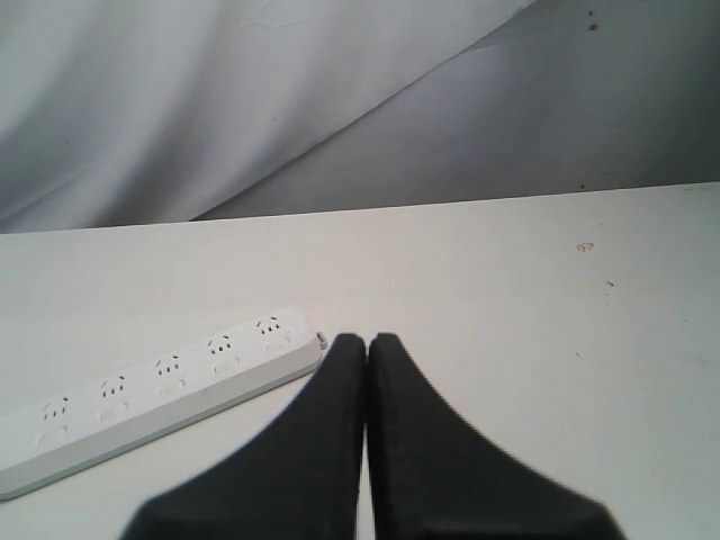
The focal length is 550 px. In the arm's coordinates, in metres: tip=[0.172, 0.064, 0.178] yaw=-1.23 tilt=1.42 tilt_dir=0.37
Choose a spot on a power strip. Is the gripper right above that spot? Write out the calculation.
Power strip: at (158, 395)
Going straight down, the gripper lands: below the picture
Offset right in the picture ≈ -0.188 m
Offset up in the picture ≈ 0.226 m
Picture right, in the arm's axes = (cos(yaw), sin(yaw)) = (cos(-1.23), sin(-1.23)) = (0.334, -0.942)
Picture up, in the arm's axes = (-sin(yaw), cos(yaw)) = (0.942, 0.334)
Move = offset right × picture right + offset up × picture up = -0.188 × (0.334, -0.942) + 0.226 × (0.942, 0.334) = (0.150, 0.253) m
New position = tip + move = (0.172, 0.064) + (0.150, 0.253) = (0.322, 0.317) m
Distance to move = √(0.150² + 0.253²) = 0.294 m
Lined up (within 0.02 m)? 0.294 ≥ 0.02, so no
